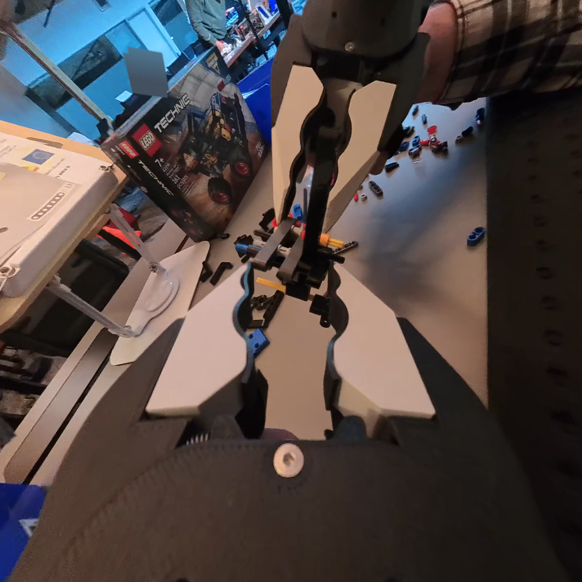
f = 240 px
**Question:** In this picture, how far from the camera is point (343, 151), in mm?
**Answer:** 160mm

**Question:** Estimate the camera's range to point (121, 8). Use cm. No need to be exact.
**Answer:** 482cm

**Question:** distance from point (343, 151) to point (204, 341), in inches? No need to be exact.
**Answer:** 6in

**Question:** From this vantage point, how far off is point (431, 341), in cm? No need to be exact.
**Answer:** 18cm

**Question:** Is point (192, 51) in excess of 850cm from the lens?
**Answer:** No

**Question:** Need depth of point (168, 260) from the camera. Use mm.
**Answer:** 501mm

